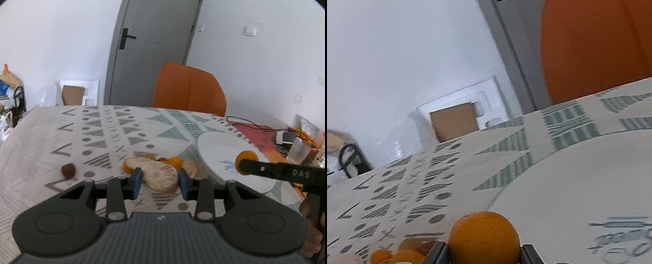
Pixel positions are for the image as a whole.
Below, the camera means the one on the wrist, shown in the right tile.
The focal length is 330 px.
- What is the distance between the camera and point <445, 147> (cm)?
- about 51.9 centimeters
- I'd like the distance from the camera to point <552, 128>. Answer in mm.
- about 424 millimeters
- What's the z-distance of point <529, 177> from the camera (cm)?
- about 28.2 centimeters
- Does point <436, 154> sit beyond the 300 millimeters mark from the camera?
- yes
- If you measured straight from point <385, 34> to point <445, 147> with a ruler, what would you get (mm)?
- about 1342 millimeters
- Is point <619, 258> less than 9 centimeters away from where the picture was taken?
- no
